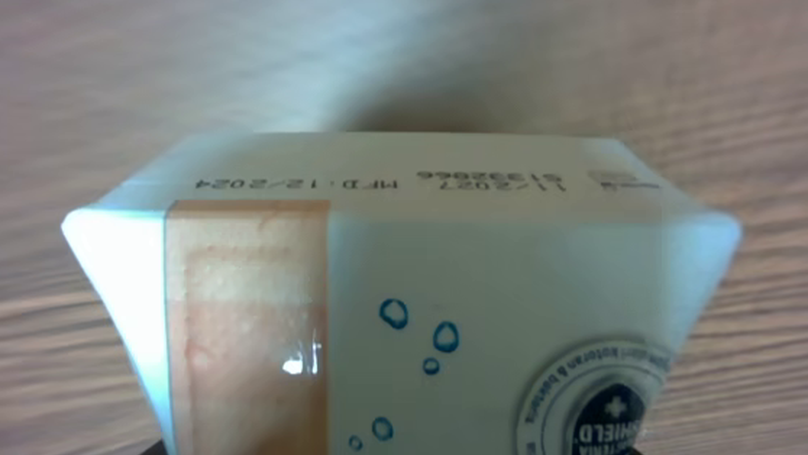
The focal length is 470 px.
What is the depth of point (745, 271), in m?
0.176
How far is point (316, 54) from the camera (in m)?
0.154
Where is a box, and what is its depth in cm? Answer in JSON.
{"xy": [407, 302], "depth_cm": 5.5}
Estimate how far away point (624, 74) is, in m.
0.155
